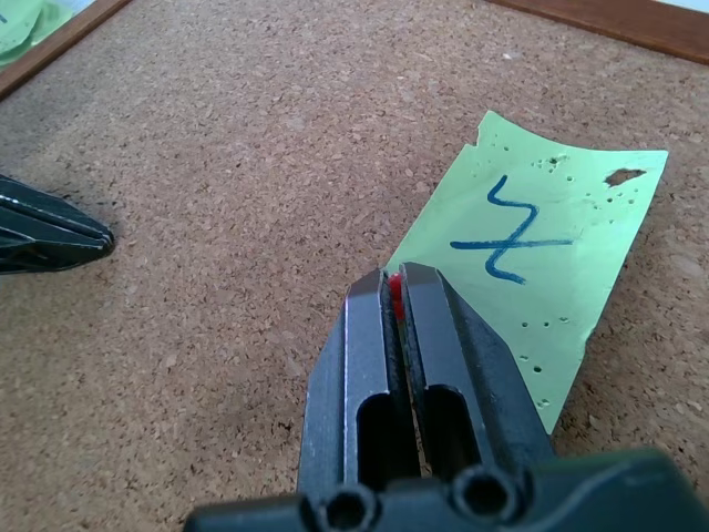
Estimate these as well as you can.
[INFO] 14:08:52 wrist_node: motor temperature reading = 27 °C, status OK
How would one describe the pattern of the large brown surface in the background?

It has a fine, granular pattern of mottled tan and brown speckles.

what is distance of the point at <68, 336> to the camera
I need it in meters.

0.133 meters

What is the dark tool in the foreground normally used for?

Grasping and holding objects

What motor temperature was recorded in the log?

27 °C

So how far away from us is the point at <353, 18> in this picture, in meters?

0.176 meters

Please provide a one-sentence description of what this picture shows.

A dark two-jawed gripper holds a small red object at the edge of a green paper note, which bears a blue handwritten mark and lies against a wood-framed cork board.

dist the point at <579, 75> to the green note located at <542, 255>, in meters?

0.077 meters

